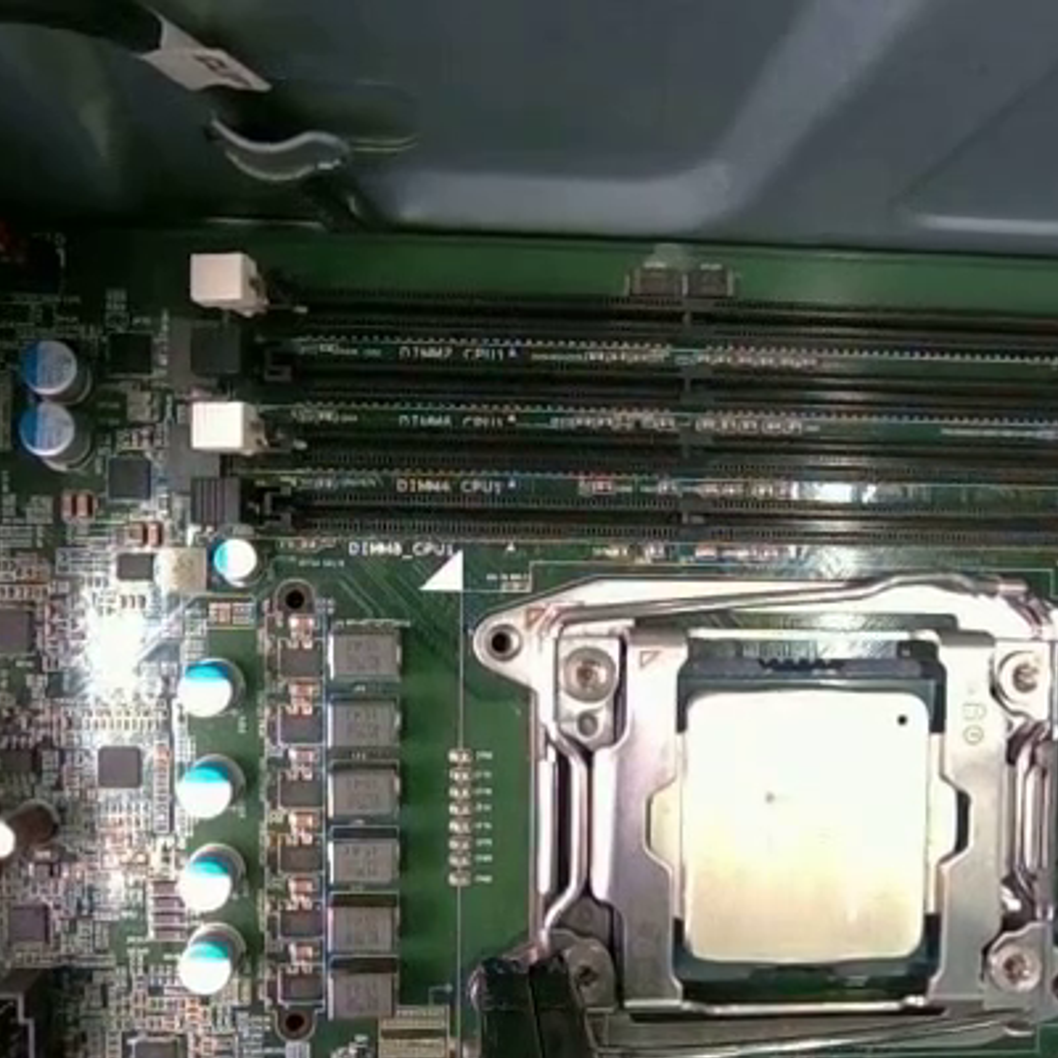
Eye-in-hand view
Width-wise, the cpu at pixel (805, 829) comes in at 0.039 metres.
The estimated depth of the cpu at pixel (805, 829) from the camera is 0.163 metres.
